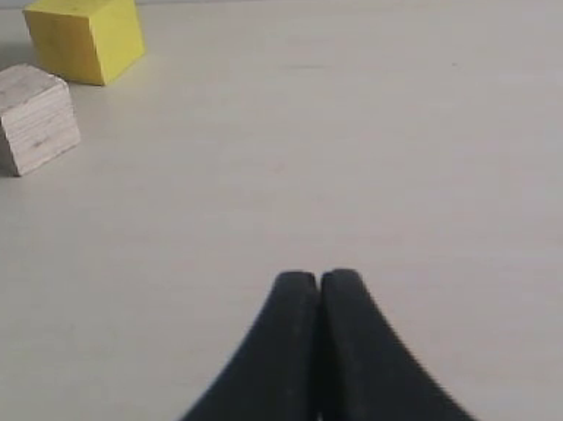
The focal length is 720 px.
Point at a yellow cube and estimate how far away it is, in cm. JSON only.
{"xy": [85, 31], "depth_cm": 54.7}
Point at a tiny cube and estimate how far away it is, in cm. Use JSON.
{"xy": [16, 111], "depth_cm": 45.6}
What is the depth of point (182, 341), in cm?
35.1
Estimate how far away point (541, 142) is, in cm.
46.9
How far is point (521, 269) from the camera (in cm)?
37.6
